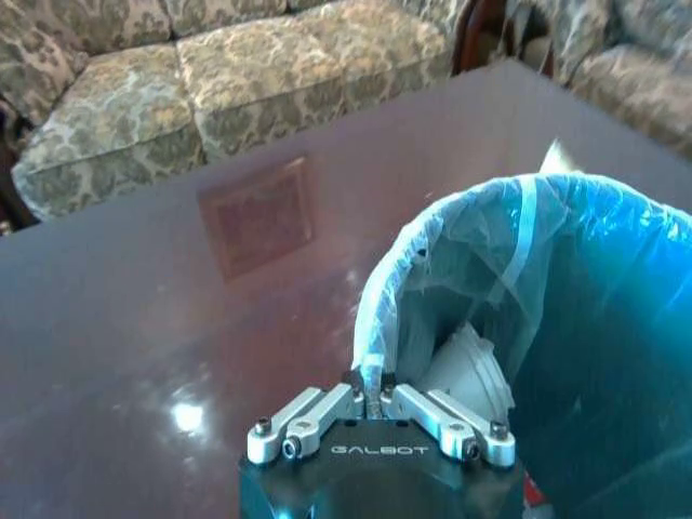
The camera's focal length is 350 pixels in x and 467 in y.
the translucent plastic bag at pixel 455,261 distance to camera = 11.9 in
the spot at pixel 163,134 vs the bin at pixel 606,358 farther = the spot at pixel 163,134
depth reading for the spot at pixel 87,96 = 46.5 in
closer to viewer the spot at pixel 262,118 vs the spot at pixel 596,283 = the spot at pixel 596,283
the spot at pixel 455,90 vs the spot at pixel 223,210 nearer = the spot at pixel 223,210
